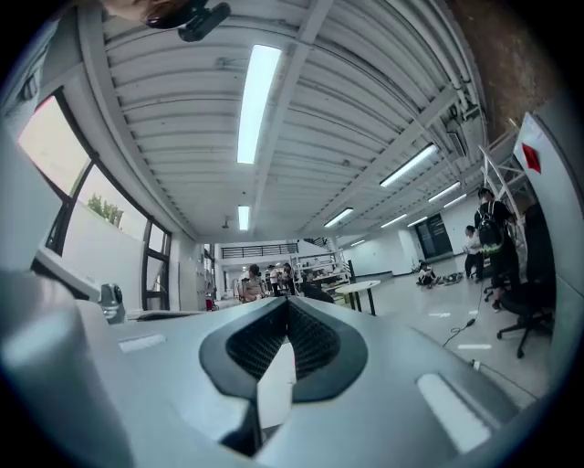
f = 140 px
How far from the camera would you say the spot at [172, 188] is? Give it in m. ~1.799 m
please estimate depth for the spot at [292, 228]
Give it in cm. ~450.4 cm
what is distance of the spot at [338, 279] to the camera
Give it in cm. ~431.1 cm
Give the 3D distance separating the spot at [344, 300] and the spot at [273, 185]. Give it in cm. ~369.6 cm
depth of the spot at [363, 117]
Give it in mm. ~1268 mm
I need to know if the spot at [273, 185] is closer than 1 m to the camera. No
